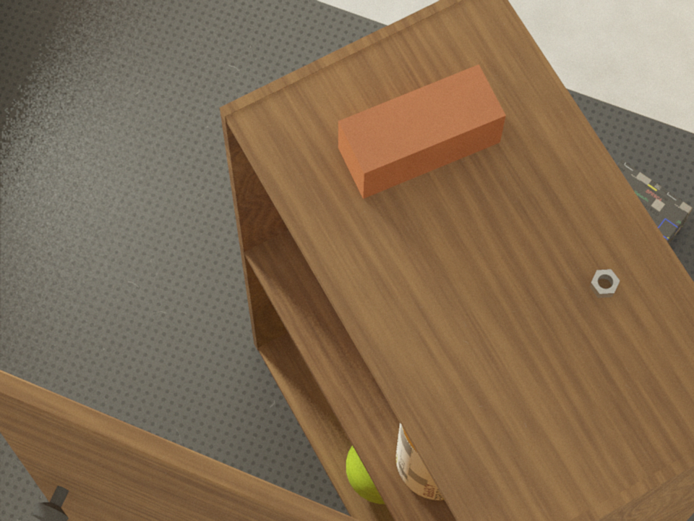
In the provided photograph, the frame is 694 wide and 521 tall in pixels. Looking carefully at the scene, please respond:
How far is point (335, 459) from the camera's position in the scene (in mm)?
1607

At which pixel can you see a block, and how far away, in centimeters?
(421, 131), 111.8 centimeters

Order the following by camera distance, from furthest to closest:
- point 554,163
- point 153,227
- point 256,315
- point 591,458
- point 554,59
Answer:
1. point 554,59
2. point 153,227
3. point 256,315
4. point 554,163
5. point 591,458

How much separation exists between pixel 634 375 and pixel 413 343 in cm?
14.2

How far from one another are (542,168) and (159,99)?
26.64 inches

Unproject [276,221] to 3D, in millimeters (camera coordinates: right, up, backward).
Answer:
(-56, 31, -1384)

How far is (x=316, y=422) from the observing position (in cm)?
161.9

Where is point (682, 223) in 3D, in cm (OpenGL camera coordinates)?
(32.2, 3.6, -166.8)

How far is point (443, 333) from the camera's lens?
1.114 m

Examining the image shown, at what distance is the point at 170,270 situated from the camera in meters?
1.679

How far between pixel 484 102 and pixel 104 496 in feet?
1.384

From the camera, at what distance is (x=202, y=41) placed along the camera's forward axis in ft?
5.796

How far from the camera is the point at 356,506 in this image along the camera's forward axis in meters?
1.591

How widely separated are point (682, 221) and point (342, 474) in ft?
1.334

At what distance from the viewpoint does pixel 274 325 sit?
5.282ft

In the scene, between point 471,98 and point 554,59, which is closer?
point 471,98

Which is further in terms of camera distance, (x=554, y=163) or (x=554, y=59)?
(x=554, y=59)

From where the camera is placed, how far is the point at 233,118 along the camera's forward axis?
116.6cm
